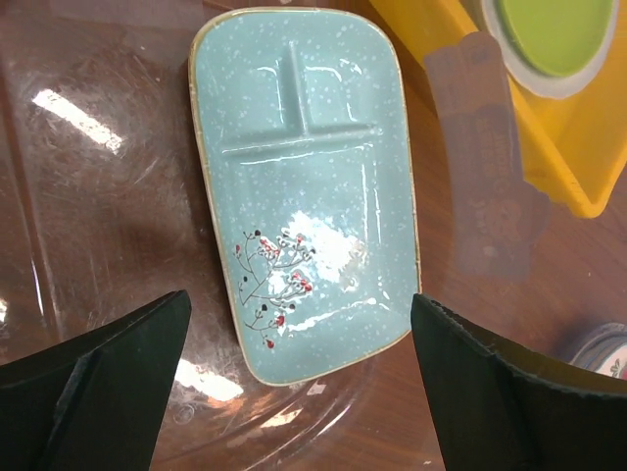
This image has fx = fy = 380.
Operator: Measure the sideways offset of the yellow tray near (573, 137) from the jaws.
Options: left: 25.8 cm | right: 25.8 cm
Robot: right: 25.8 cm
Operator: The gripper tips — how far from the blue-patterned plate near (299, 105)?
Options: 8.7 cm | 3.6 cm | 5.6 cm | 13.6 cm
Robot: 13.6 cm
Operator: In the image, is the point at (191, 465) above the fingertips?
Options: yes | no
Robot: no
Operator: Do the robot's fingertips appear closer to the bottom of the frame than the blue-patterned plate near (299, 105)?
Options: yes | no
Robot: yes
